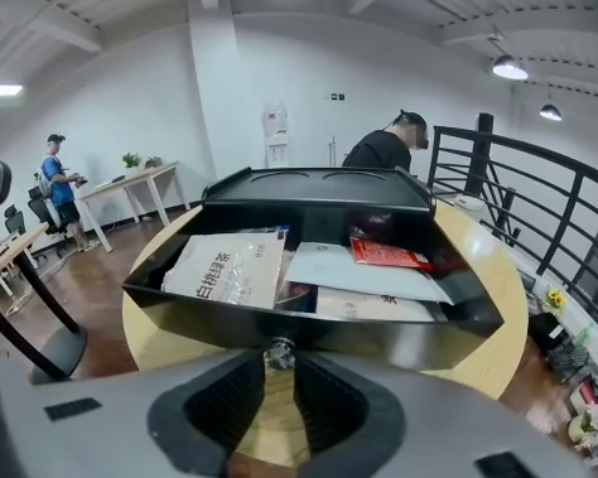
Query: Do you see a red packet anywhere?
Result: yes
